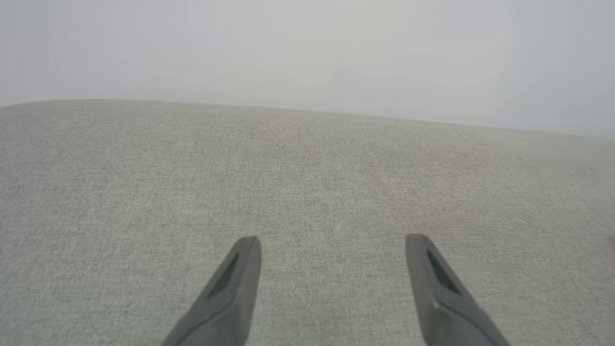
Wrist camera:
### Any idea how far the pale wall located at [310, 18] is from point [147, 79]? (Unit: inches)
~9.9 inches

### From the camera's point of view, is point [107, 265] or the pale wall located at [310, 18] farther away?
the pale wall located at [310, 18]

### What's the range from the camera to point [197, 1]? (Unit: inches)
~19.2 inches

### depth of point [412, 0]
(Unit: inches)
~19.5 inches

